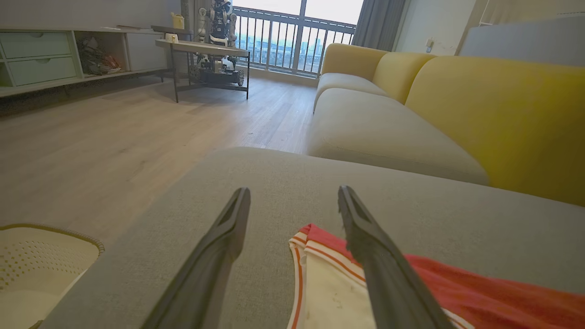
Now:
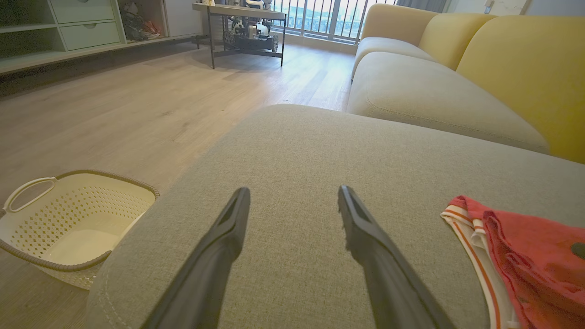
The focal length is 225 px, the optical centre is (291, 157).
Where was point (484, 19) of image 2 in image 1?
[425, 59]
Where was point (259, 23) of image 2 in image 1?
[225, 58]
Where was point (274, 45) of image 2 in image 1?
[240, 79]
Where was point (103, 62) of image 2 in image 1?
[57, 96]
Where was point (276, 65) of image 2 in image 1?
[242, 98]
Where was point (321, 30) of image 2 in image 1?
[285, 65]
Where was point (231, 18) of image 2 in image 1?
[196, 53]
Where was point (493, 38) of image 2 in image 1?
[433, 76]
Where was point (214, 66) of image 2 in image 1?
[177, 99]
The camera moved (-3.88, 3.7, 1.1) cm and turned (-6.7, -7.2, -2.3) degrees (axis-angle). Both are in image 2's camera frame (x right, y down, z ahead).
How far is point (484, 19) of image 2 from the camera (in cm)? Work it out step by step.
In image 1: (425, 59)
Lens distortion: too large to triangulate
Estimated depth ≈ 124.8 cm
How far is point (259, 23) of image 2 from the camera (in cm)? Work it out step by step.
In image 1: (225, 58)
Lens distortion: small
Without the rotation = (225, 58) rotated by (6.7, 7.2, 2.3) degrees = (256, 26)
Disparity in x = 256 - 259 = -3 px, too small to triangulate
Estimated depth ≈ 257.9 cm
